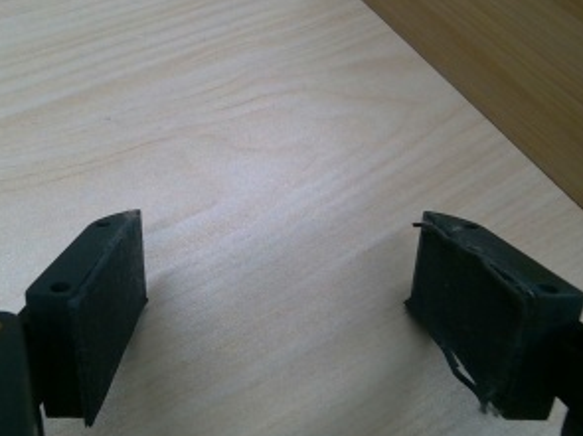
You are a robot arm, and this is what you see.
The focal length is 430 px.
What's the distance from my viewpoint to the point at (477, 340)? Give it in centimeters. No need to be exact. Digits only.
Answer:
8
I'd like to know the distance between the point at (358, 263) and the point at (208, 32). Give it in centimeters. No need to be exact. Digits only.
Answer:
10
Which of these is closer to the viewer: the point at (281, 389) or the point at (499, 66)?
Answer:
point at (281, 389)
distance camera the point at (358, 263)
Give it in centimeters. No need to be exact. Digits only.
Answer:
11
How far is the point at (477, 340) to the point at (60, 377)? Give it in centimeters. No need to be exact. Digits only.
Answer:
7
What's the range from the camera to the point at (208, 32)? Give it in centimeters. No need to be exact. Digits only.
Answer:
15
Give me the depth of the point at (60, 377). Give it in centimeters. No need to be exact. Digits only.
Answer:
6
